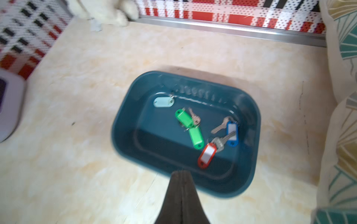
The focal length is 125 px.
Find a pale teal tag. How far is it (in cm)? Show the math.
Position in the image: (163, 101)
Endpoints: (153, 101), (174, 101)
Apparent size = 174 - 153 = 21 px
True size ≈ 5.2 cm
Distance from the camera = focal length * true size / apparent size = 125 * 5.2 / 21 = 31.0 cm
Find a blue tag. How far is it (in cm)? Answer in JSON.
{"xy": [233, 140], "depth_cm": 25.1}
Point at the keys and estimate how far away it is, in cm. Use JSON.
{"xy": [217, 143], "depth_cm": 25.3}
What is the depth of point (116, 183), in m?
0.263
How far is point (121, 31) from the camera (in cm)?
41.3
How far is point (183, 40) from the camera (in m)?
0.364
